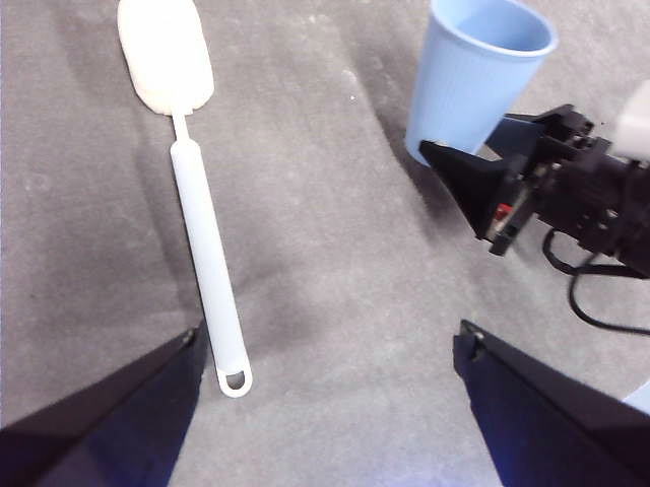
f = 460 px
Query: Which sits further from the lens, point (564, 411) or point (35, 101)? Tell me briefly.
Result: Point (35, 101) is the farther one.
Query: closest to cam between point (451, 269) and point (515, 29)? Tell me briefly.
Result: Point (515, 29), it seems.
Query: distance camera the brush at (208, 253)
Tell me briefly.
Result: 28.7 cm.
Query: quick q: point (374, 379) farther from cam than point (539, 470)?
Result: yes
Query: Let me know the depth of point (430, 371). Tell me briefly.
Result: Around 33.1 cm.
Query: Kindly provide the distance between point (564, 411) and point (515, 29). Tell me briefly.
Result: Just about 30.8 cm.
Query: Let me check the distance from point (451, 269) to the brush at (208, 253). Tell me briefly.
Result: Just about 19.5 cm.
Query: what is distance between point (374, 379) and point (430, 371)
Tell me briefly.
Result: 4.5 cm or so.
